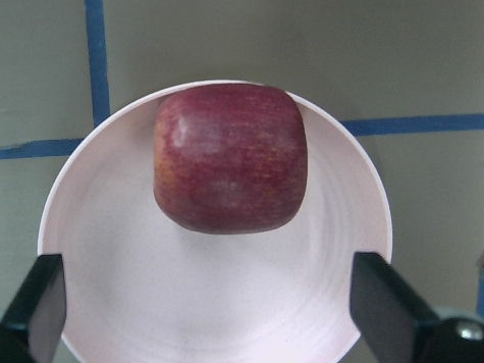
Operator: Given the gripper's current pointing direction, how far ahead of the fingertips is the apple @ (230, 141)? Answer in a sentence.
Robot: The fingertips would draw level with the apple @ (230, 141) after a forward move of 5.3cm.
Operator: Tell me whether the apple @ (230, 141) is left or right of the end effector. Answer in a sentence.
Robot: To line up with the apple @ (230, 141), the gripper must shift right.
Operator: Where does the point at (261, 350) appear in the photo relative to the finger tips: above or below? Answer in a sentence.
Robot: In the photo, the point at (261, 350) is below the finger tips.
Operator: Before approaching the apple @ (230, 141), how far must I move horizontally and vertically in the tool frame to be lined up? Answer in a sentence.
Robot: Aligning the claw with the apple @ (230, 141) in the end effector's frame takes 1.2cm right and 3.3cm up.
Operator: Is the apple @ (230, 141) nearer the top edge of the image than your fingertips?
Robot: Yes.
